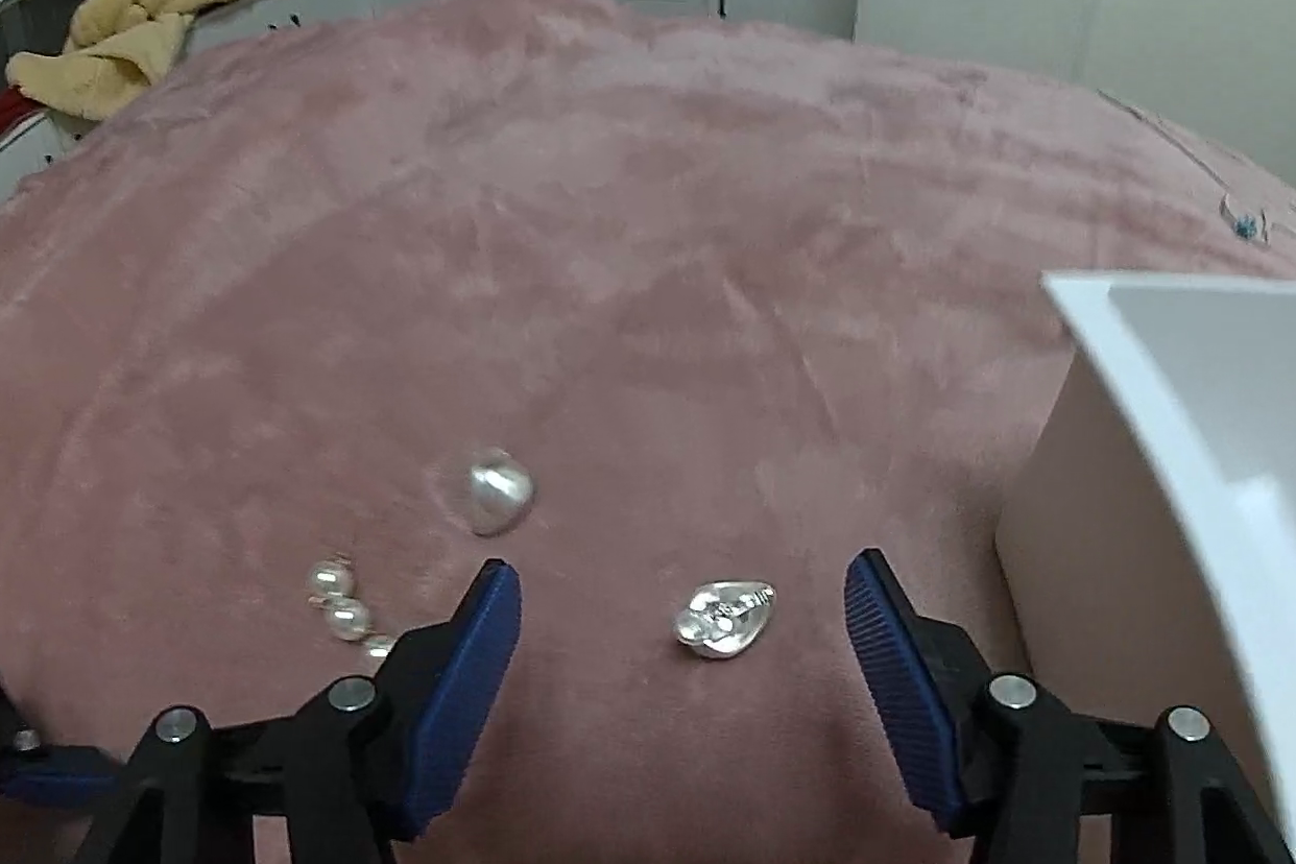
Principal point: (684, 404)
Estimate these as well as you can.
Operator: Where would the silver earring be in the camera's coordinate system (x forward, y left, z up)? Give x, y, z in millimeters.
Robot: (156, -10, -56)
